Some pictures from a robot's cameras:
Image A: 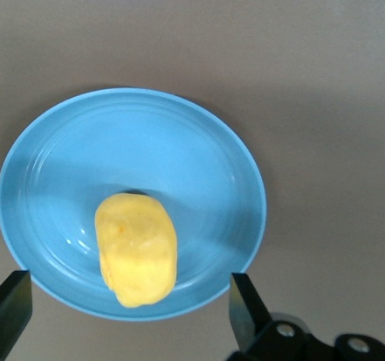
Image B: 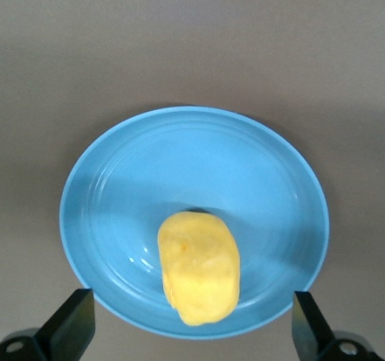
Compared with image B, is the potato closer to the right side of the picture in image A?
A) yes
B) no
B
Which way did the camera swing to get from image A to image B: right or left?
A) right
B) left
B
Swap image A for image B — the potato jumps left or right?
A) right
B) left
A
